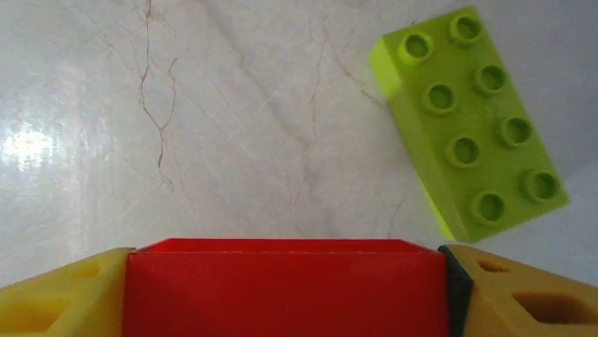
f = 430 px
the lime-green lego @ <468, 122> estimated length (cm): 6.2
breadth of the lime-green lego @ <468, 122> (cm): 3.6
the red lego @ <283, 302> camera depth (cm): 7.9
